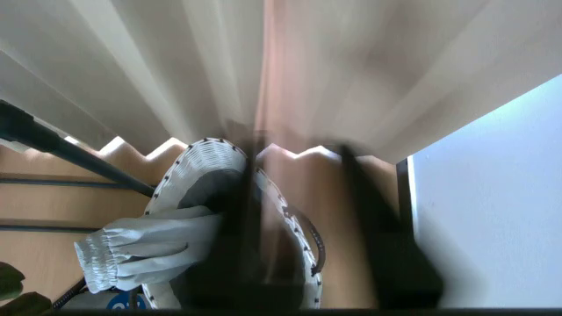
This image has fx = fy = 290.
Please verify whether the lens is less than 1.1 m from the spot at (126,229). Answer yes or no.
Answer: yes
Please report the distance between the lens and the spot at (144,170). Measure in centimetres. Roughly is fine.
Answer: 107
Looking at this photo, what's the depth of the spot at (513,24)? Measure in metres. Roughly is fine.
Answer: 0.45
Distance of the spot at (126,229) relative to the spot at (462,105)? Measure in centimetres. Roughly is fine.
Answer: 80
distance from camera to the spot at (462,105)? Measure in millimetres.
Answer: 709
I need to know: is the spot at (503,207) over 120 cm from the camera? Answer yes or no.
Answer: no
